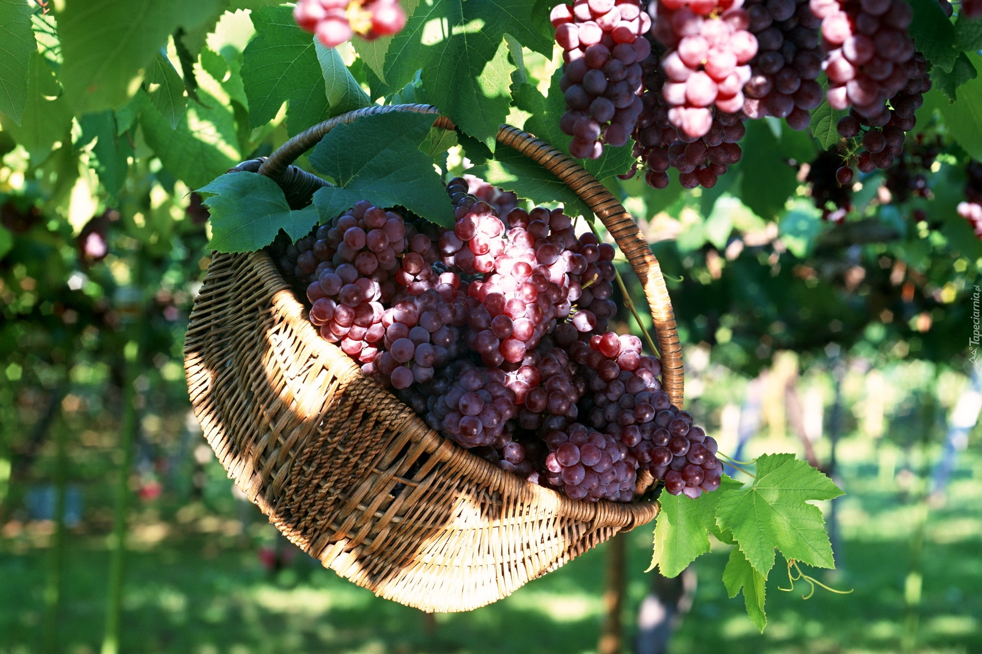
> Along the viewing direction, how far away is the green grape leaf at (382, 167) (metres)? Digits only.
0.78
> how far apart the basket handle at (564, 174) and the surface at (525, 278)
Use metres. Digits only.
0.07
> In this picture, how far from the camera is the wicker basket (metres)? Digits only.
0.72
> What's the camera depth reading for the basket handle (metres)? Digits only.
0.76
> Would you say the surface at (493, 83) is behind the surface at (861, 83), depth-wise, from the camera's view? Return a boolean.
True
